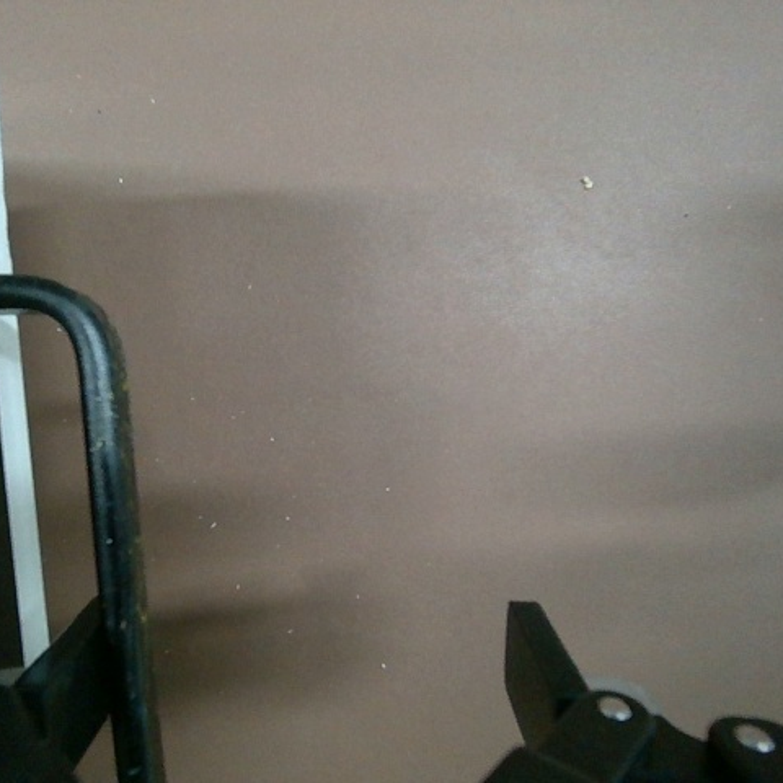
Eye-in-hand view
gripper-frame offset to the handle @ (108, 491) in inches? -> 1.6 left, then 1.8 up, then 1.4 back
